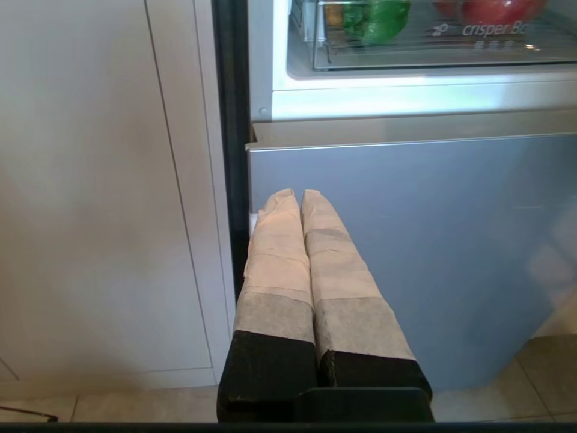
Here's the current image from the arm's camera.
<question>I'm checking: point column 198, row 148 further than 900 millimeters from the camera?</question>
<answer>No.</answer>
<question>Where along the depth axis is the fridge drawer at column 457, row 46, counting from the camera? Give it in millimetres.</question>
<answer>Around 519 millimeters.</answer>
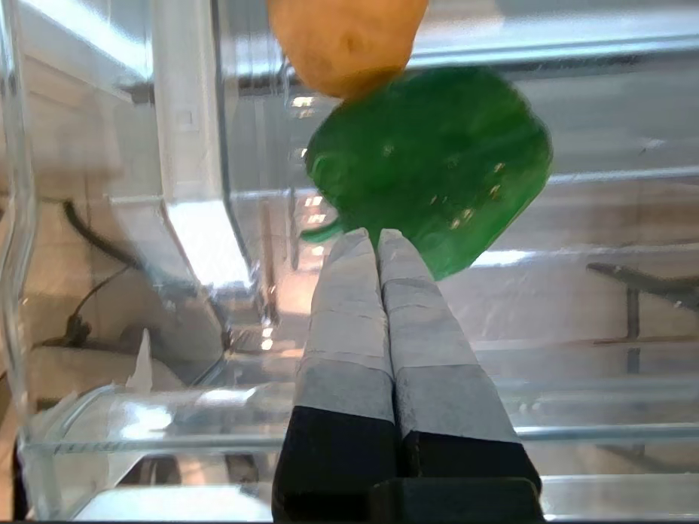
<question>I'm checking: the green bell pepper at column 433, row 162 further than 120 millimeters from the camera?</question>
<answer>Yes.</answer>
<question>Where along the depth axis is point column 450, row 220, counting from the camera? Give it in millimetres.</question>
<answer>Around 184 millimeters.</answer>
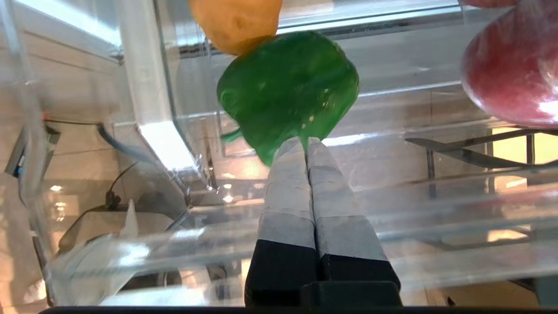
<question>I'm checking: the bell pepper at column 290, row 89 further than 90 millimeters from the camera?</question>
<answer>Yes.</answer>
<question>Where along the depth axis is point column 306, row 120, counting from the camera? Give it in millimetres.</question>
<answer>Around 172 millimeters.</answer>
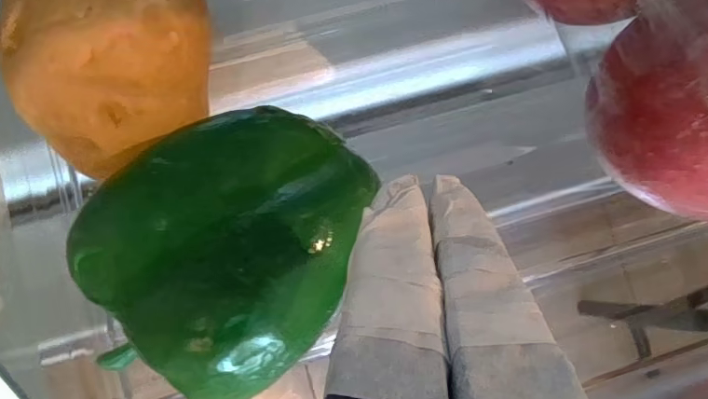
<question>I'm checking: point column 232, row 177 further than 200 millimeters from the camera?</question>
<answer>No.</answer>
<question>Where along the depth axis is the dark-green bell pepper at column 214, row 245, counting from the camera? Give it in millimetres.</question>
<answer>Around 156 millimeters.</answer>
